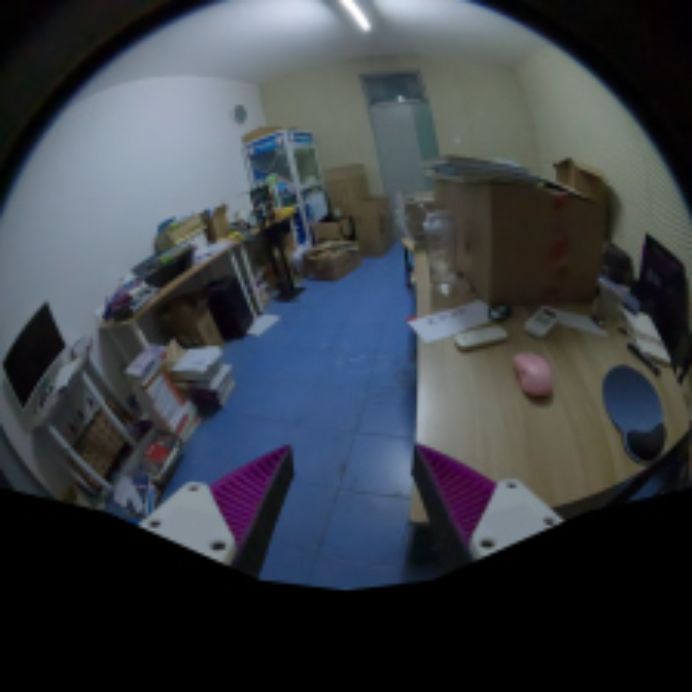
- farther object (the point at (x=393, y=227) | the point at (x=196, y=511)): The point at (x=393, y=227)
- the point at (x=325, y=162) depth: 3.3 metres
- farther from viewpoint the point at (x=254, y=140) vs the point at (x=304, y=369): The point at (x=254, y=140)
